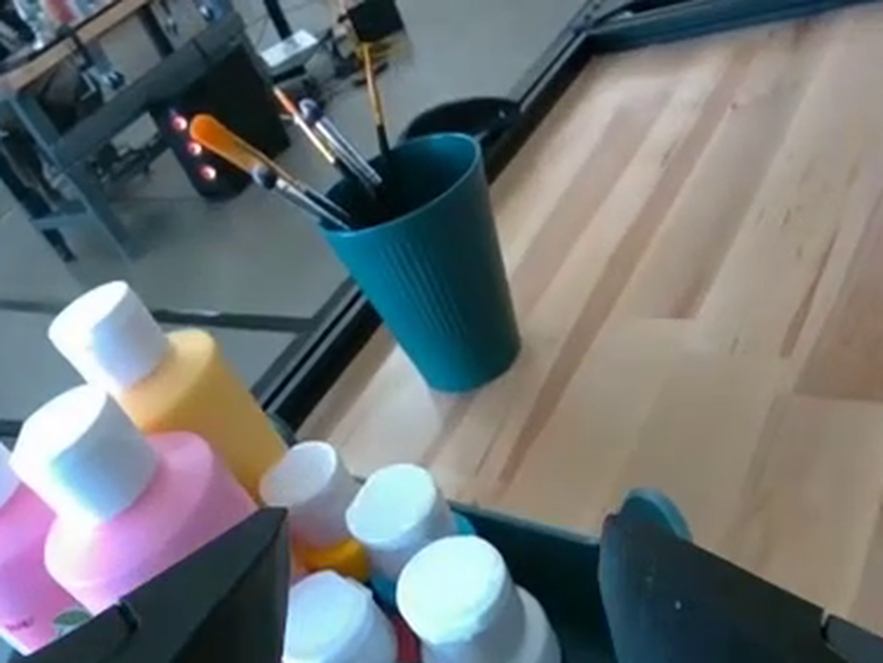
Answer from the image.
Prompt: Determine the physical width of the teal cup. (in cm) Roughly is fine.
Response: About 7 cm.

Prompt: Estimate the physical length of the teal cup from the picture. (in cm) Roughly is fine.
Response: About 12 cm.

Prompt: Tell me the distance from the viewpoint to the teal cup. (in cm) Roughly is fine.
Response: About 33 cm.

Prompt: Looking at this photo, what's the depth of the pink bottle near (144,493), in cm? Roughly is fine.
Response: About 18 cm.

